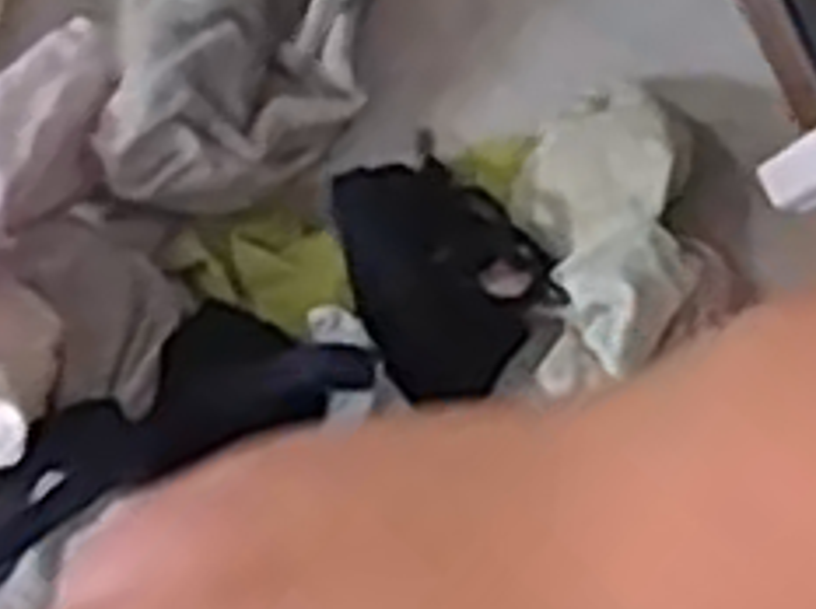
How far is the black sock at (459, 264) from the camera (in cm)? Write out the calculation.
Edge pixels: (423, 154), (483, 400)
Real size ≈ 8.6 cm
Size in the image = √((483 - 423)² + (400 - 154)²) = 253 px
Focal length ≈ 1960 px
Distance = focal length × real size / size in the image = 1960 × 8.6 / 253 = 66.6 cm
